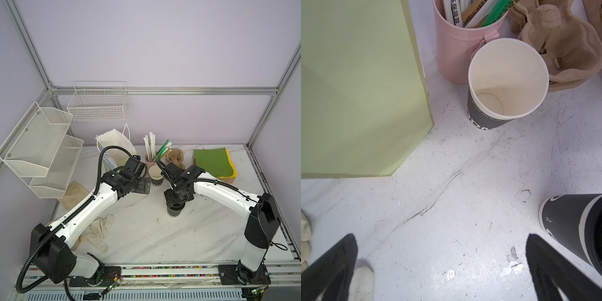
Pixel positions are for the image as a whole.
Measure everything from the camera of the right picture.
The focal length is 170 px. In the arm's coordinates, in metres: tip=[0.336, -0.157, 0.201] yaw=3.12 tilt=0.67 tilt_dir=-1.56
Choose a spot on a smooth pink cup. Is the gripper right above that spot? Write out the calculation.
Smooth pink cup: at (457, 44)
Spot straight below the gripper: (444, 206)
Gap right in the picture ≈ 0.019 m
Gap up in the picture ≈ 0.195 m
Picture right, in the arm's axes = (cos(yaw), sin(yaw)) = (cos(3.12), sin(3.12)) = (-1.000, 0.022)
Picture up, in the arm's axes = (-sin(yaw), cos(yaw)) = (-0.022, -1.000)
Move = gap right × picture right + gap up × picture up = 0.019 × (-1.000, 0.022) + 0.195 × (-0.022, -1.000) = (-0.023, -0.195) m
New position = tip + move = (0.336, -0.157) + (-0.023, -0.195) = (0.313, -0.352) m
Length of the move = √((-0.023)² + (-0.195)²) = 0.196 m
Lined up (within 0.02 m)? 0.196 ≥ 0.02, so no
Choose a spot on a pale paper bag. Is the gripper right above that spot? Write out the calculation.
Pale paper bag: at (311, 86)
Spot straight below the gripper: (444, 206)
Gap right in the picture ≈ -0.058 m
Gap up in the picture ≈ 0.072 m
Picture right, in the arm's axes = (cos(yaw), sin(yaw)) = (cos(3.12), sin(3.12)) = (-1.000, 0.022)
Picture up, in the arm's axes = (-sin(yaw), cos(yaw)) = (-0.022, -1.000)
Move = gap right × picture right + gap up × picture up = -0.058 × (-1.000, 0.022) + 0.072 × (-0.022, -1.000) = (0.056, -0.073) m
New position = tip + move = (0.336, -0.157) + (0.056, -0.073) = (0.392, -0.230) m
Length of the move = √(0.056² + (-0.073)²) = 0.092 m
Lined up (within 0.02 m)? 0.092 ≥ 0.02, so no
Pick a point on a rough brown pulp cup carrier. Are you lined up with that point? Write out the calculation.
Rough brown pulp cup carrier: at (559, 44)
Spot straight below the gripper: (444, 206)
Gap right in the picture ≈ 0.188 m
Gap up in the picture ≈ 0.240 m
Picture right, in the arm's axes = (cos(yaw), sin(yaw)) = (cos(3.12), sin(3.12)) = (-1.000, 0.022)
Picture up, in the arm's axes = (-sin(yaw), cos(yaw)) = (-0.022, -1.000)
Move = gap right × picture right + gap up × picture up = 0.188 × (-1.000, 0.022) + 0.240 × (-0.022, -1.000) = (-0.193, -0.236) m
New position = tip + move = (0.336, -0.157) + (-0.193, -0.236) = (0.143, -0.393) m
Length of the move = √((-0.193)² + (-0.236)²) = 0.305 m
Lined up (within 0.02 m)? 0.305 ≥ 0.02, so no
